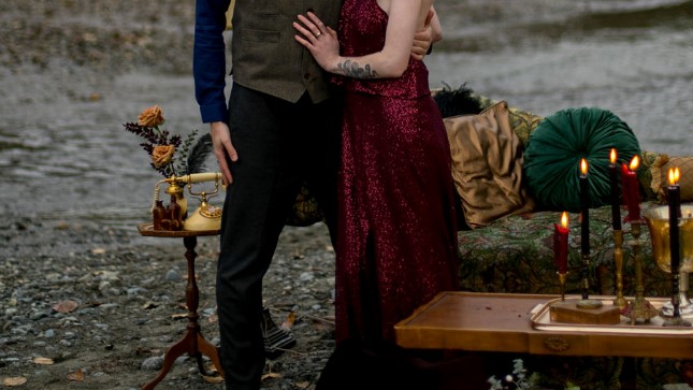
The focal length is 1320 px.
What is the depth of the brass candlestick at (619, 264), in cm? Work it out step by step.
Opposite edges: (617, 229), (620, 306)
Physical size ≈ 24.3 cm
Size in the image = sqrt((620 - 617)^2 + (306 - 229)^2) = 77 px
Depth = focal length * physical size / size in the image = 1320 * 24.3 / 77 = 416.6 cm
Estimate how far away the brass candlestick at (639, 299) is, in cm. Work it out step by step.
Opposite edges: (639, 222), (641, 323)
Physical size ≈ 31.3 cm
Size in the image = sqrt((641 - 639)^2 + (323 - 222)^2) = 101 px
Depth = focal length * physical size / size in the image = 1320 * 31.3 / 101 = 409.1 cm
